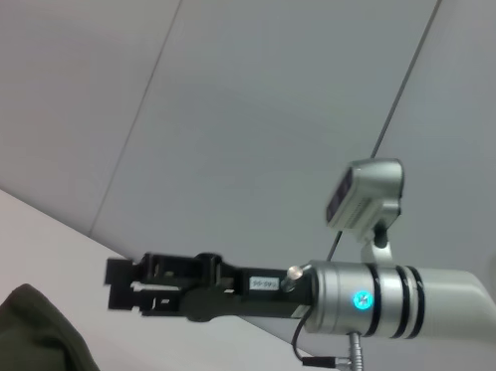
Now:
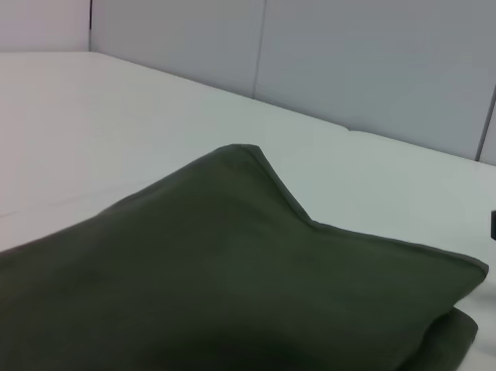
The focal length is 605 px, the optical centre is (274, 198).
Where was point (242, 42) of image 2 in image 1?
[91, 179]
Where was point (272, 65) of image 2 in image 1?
[116, 208]
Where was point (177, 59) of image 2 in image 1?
[17, 179]
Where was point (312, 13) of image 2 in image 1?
[166, 171]
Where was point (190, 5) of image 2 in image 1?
[45, 131]
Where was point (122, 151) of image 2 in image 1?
out of view
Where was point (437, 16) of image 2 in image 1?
[278, 204]
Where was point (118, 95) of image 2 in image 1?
out of view
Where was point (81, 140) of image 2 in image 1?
out of view
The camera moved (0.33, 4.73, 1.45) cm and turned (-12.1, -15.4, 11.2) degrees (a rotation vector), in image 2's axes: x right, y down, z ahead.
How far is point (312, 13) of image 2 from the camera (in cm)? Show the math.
In image 1: (166, 171)
Lens distortion: small
With the camera's turn undone = (166, 171) rotated by (12.1, 15.4, -11.2) degrees = (313, 47)
Disparity in y = 47 - 13 = 34 px
Pixels from centre = 47 - 198 = -151 px
Depth = (focal length · move down - pixels from centre · move ahead) / disparity = (605 · 4.73 - (-151) · 1.45) / 34 = (2861.65 - (-218.95)) / 34 = 3080.6 / 34 = 90.6 cm
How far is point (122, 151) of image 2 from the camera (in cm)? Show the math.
In image 1: out of view, so can't triangulate
Estimated depth ≈ 63.8 cm
